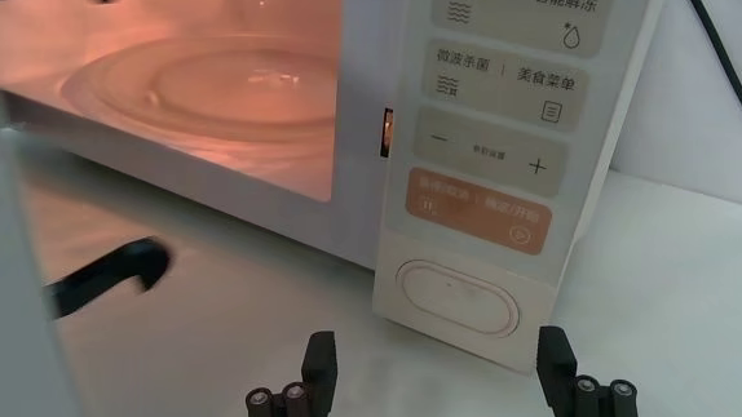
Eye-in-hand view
Operator: The button — how long is it?
Robot: 5.6 centimetres
Operator: What's the distance to the button from the camera position?
Robot: 22.7 centimetres
